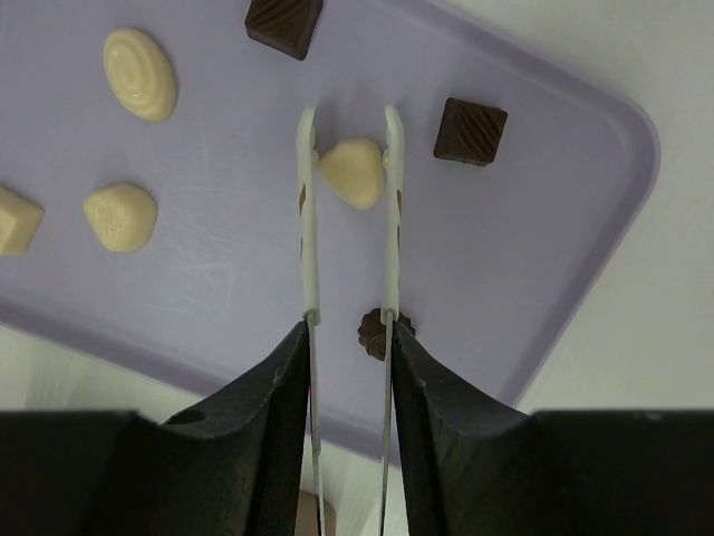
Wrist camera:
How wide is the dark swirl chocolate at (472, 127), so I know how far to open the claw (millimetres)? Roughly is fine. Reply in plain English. About 26 mm, judging by the image.
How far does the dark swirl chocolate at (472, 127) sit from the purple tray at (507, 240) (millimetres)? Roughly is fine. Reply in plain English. I get 62 mm.
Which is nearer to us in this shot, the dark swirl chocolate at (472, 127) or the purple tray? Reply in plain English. It's the dark swirl chocolate.
